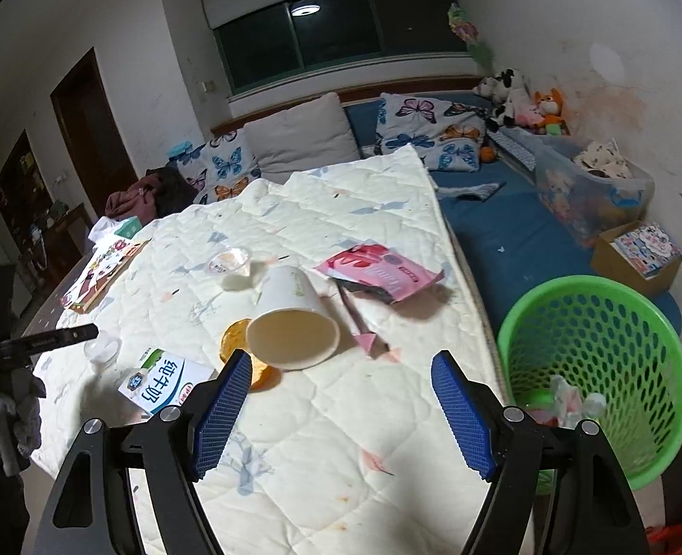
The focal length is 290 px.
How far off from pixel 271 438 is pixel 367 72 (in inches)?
95.09

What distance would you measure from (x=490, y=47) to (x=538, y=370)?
80.15 inches

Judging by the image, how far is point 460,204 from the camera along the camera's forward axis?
1.000 metres

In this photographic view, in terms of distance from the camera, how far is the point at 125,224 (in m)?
0.680

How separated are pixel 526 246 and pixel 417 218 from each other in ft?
1.850

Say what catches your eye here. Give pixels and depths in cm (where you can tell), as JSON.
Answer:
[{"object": "quilted mattress", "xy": [339, 470], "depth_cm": 17.3}, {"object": "green basket", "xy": [595, 351]}, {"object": "tipped paper cup", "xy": [291, 324], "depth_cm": 22.9}]

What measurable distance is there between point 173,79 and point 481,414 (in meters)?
2.333

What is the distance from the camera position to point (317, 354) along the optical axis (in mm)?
251

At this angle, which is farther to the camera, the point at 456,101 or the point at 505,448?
the point at 456,101

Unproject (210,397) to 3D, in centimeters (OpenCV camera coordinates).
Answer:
(-4.1, 3.8, 8.1)

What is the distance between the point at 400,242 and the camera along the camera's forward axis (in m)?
0.363

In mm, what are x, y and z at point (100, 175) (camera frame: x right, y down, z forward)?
(-2258, -959, 1930)

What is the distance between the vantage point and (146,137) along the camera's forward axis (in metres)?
1.730

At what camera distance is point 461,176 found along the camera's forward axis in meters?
1.231

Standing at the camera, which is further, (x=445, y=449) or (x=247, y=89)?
(x=247, y=89)

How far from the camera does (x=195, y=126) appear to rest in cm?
170.6

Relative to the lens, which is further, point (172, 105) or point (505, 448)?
point (172, 105)

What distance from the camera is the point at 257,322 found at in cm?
21.8
